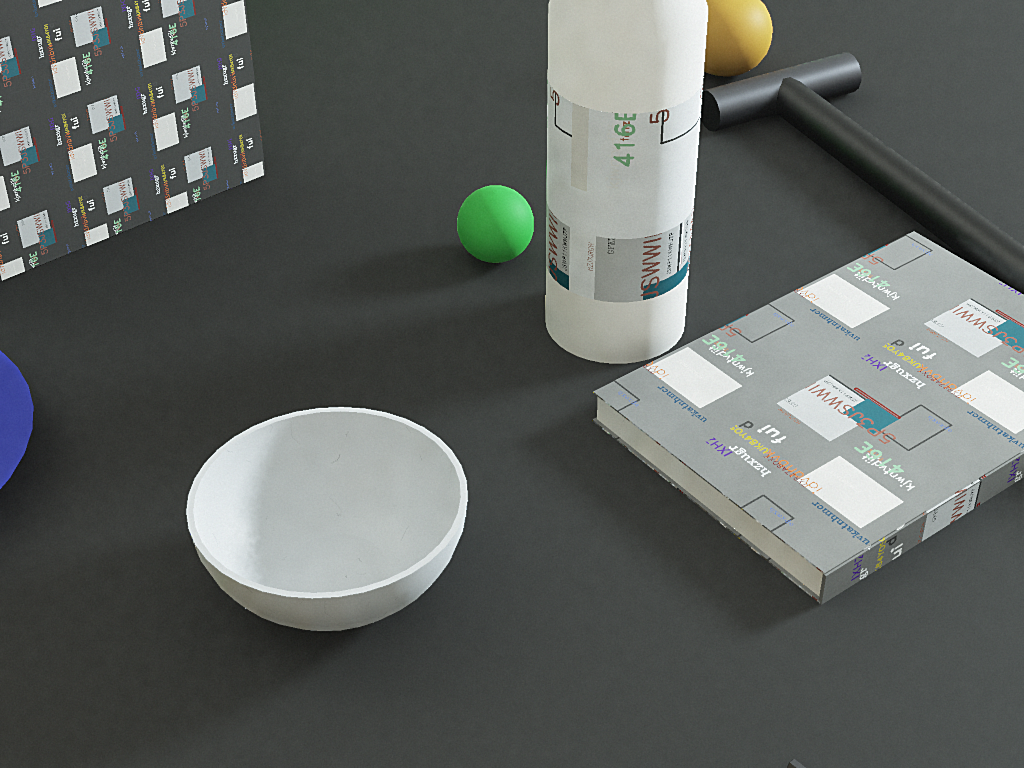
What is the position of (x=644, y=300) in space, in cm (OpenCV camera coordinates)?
(6.8, -4.3, 84.9)

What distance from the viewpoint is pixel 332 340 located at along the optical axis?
0.889m

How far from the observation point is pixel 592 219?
0.819 metres

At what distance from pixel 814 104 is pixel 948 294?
20.2 cm

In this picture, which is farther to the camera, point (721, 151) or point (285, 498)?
point (721, 151)

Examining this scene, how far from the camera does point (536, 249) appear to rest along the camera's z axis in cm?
95.6

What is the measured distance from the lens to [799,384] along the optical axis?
827 mm

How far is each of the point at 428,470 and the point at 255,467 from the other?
8.0 cm

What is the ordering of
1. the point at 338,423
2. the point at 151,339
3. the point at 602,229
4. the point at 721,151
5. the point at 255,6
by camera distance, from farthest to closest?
the point at 255,6 → the point at 721,151 → the point at 151,339 → the point at 602,229 → the point at 338,423

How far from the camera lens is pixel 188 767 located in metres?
0.668

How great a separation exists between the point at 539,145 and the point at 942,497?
39.5 cm

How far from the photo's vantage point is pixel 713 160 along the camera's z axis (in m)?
1.032

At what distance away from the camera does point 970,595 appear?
0.740 m

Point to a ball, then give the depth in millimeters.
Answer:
[495,224], 915 millimeters

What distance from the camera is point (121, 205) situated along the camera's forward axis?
0.962 metres

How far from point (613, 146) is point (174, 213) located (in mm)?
320

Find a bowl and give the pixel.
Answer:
(328, 516)

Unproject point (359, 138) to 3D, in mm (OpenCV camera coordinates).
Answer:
(-98, -157, 1056)

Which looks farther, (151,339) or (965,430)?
(151,339)
